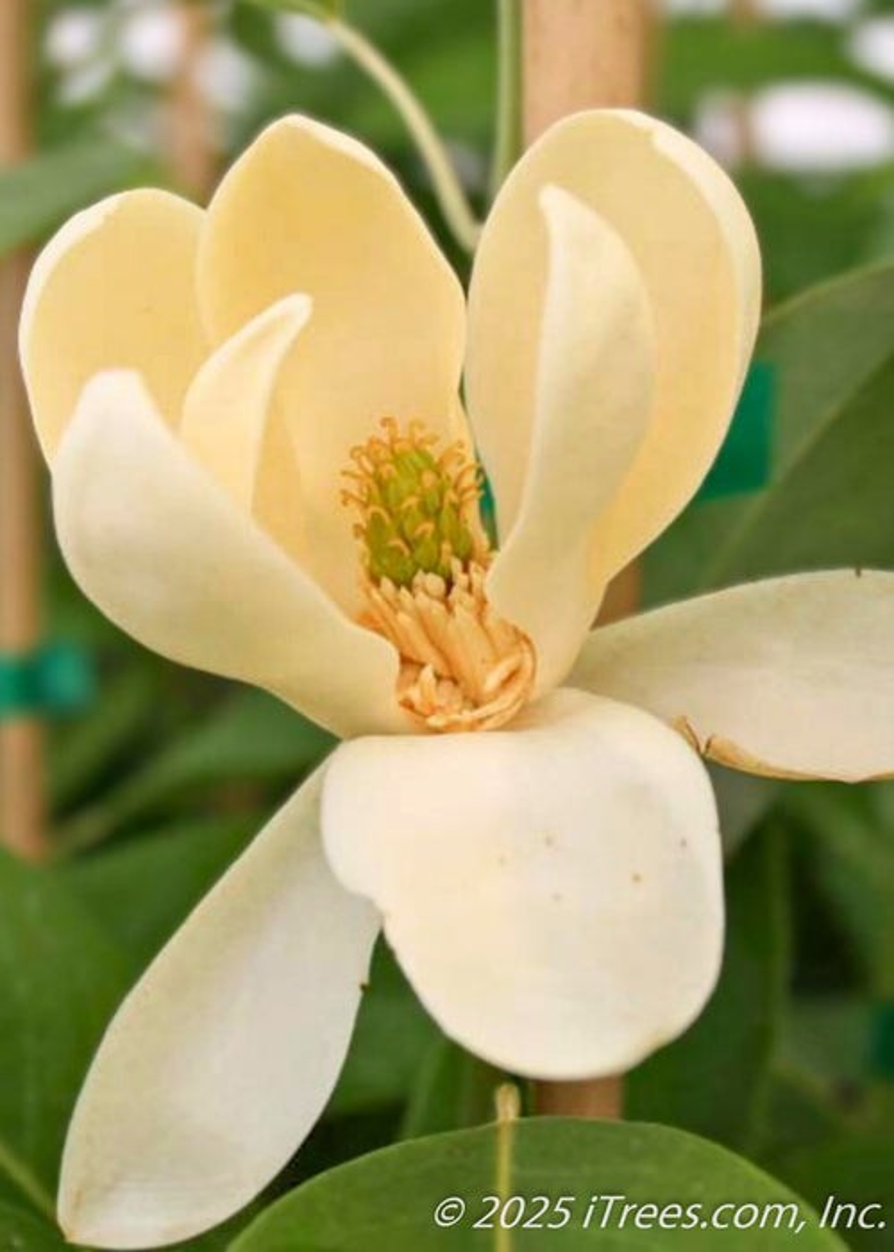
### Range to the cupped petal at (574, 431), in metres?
That's 0.260 m.

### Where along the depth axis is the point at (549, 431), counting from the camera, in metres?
It's about 0.260 m away.

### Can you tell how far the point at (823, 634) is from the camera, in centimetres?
Maybe 28.4 cm.

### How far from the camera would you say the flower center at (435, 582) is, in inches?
The flower center at (435, 582) sits about 11.5 in away.

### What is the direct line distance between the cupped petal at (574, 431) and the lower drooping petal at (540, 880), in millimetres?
Best guess: 41 mm.

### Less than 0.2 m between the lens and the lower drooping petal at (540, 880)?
No.

